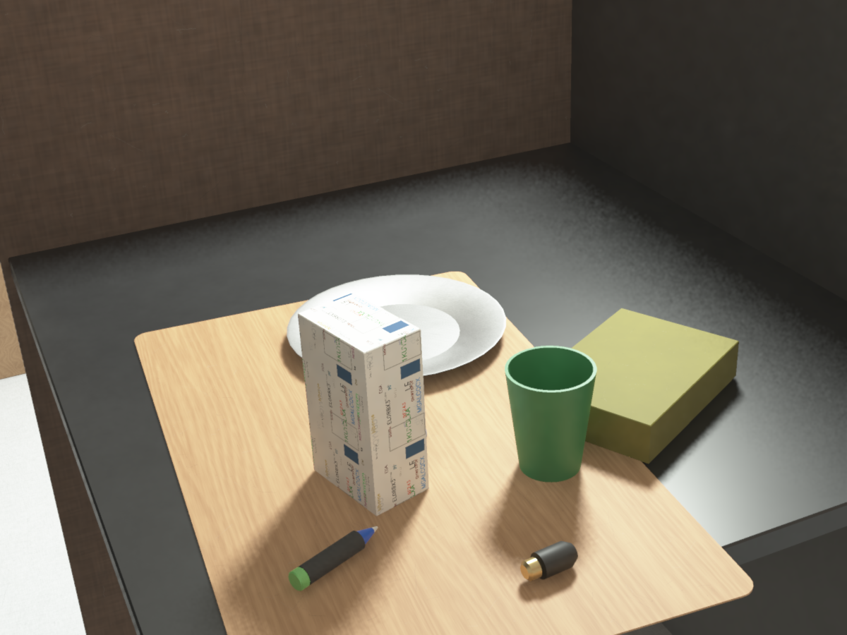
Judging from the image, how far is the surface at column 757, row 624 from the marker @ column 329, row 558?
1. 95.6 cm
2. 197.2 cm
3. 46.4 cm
1

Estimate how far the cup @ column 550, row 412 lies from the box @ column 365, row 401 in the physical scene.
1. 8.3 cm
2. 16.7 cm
2

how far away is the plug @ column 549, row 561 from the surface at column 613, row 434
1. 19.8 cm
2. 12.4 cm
1

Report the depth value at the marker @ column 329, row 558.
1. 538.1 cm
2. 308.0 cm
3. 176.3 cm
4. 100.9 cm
4

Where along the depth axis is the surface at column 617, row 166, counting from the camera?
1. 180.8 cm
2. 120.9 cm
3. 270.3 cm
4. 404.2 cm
1

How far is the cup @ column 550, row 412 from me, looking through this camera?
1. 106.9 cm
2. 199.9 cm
1

